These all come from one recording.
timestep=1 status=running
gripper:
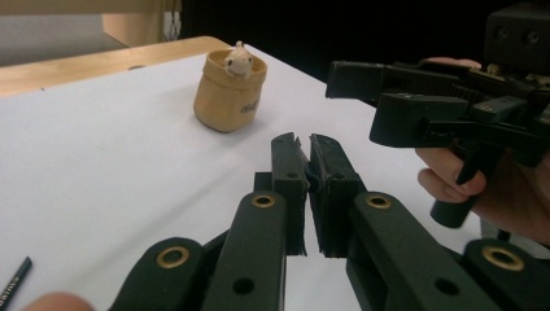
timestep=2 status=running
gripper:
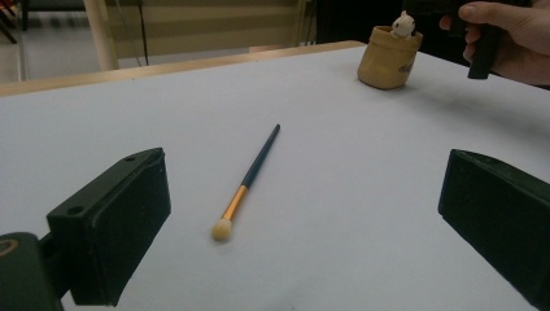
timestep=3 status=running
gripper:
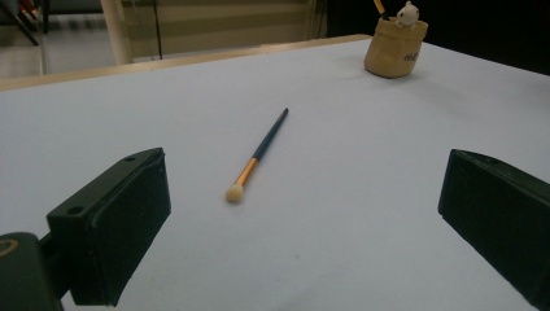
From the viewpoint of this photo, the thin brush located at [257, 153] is two hundred forty-three millimetres away.
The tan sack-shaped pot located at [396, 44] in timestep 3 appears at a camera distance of four hundred thirteen millimetres.
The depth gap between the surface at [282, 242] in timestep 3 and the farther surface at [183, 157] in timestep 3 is sixty-four millimetres.
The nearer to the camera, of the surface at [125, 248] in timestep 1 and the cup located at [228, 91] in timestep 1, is the surface at [125, 248] in timestep 1.
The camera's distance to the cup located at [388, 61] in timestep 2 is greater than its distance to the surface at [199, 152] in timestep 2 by one hundred forty-nine millimetres.
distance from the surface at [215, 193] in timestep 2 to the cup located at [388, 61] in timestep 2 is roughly three hundred twenty-six millimetres
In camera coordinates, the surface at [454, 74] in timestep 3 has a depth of four hundred eighty-one millimetres.
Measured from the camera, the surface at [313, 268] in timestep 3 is one hundred sixty-six millimetres away.
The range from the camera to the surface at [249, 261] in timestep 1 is fifty-four millimetres.
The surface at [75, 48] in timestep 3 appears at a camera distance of two thousand five hundred fourteen millimetres.
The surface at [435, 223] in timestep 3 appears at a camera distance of two hundred two millimetres.
